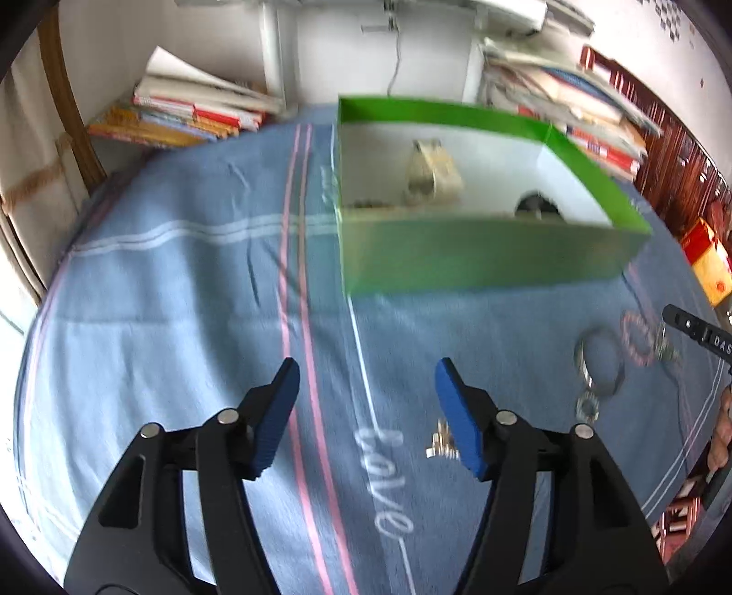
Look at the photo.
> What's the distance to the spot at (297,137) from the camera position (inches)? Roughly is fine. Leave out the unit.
13
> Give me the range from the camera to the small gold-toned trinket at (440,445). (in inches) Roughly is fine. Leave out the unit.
5
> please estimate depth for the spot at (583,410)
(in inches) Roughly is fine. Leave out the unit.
6
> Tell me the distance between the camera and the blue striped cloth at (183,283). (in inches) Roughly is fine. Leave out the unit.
8
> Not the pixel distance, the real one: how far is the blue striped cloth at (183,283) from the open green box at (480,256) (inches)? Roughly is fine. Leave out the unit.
9
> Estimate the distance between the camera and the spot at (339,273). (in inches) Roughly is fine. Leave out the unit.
8
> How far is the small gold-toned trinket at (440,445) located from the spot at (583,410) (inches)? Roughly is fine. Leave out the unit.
4
